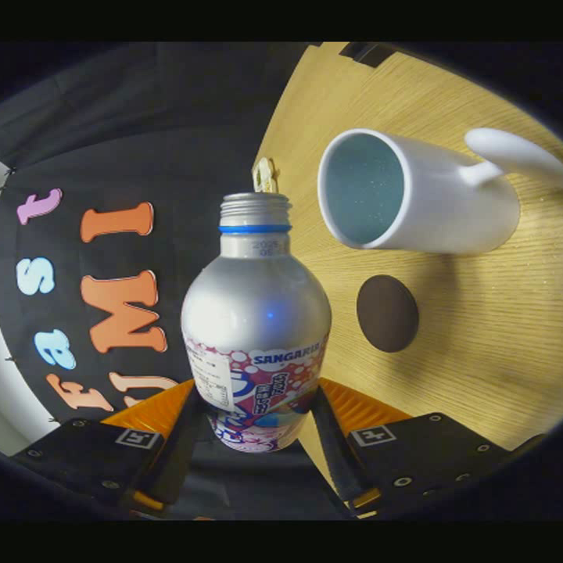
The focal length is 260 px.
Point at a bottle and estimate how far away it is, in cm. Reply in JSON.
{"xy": [257, 311], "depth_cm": 8.5}
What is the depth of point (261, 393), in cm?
9.5
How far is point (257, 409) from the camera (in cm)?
9.9
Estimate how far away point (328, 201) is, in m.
0.103
